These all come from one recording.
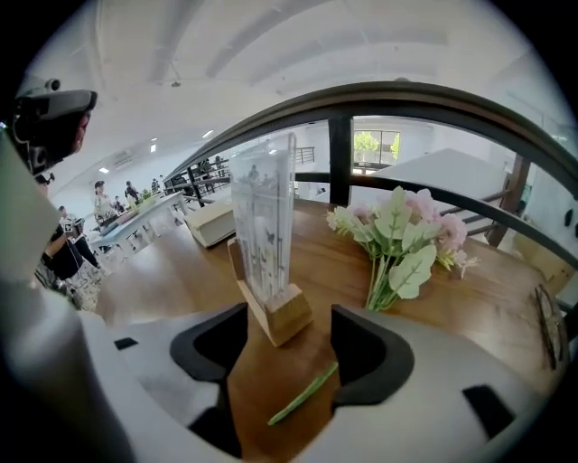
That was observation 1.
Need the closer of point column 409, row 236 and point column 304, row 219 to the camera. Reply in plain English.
Point column 409, row 236 is closer.
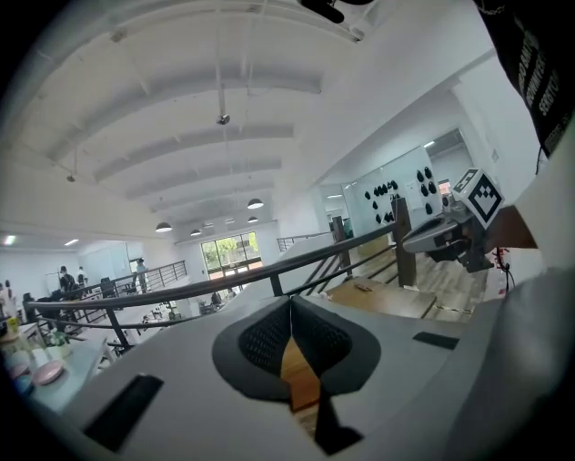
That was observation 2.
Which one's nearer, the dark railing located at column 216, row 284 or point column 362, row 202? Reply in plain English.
Going with the dark railing located at column 216, row 284.
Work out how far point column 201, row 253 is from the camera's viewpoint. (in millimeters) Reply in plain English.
5733 mm, roughly.
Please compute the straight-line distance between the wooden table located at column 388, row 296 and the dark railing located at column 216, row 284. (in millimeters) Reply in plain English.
Best guess: 1004 mm.
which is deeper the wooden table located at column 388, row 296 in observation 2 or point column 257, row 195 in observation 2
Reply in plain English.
Point column 257, row 195 in observation 2 is the more distant one.
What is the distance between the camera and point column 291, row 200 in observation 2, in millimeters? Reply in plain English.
4784 mm.
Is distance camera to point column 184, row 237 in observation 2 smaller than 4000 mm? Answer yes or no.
no
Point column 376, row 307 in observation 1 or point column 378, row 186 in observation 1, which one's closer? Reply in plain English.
Point column 376, row 307 in observation 1.
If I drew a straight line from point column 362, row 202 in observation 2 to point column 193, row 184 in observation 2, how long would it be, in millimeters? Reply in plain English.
Roughly 5730 mm.
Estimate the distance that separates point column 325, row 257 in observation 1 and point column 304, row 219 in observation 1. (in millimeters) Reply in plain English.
I'd say 122 mm.
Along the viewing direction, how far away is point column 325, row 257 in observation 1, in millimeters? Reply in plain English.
It's roughly 182 mm from the lens.
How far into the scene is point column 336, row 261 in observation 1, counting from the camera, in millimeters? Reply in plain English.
The camera is 173 mm from point column 336, row 261 in observation 1.
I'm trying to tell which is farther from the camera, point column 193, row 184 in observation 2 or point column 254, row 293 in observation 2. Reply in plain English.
Point column 193, row 184 in observation 2 is more distant.
